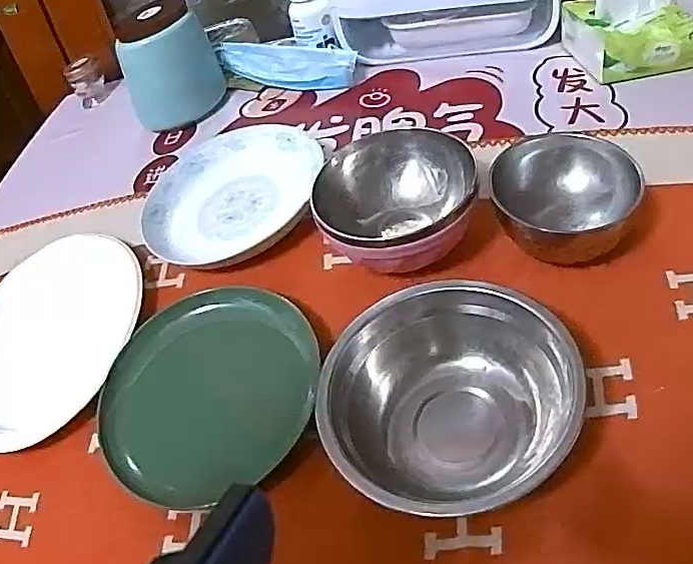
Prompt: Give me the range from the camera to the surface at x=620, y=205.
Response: 380 mm

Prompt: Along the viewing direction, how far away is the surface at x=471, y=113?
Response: 565 mm

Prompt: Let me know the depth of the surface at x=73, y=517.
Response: 381 mm

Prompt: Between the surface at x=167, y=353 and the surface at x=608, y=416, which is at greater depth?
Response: the surface at x=167, y=353

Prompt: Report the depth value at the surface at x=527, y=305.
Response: 341 mm

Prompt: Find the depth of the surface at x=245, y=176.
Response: 566 mm

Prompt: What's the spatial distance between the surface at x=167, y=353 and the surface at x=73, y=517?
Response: 141 mm

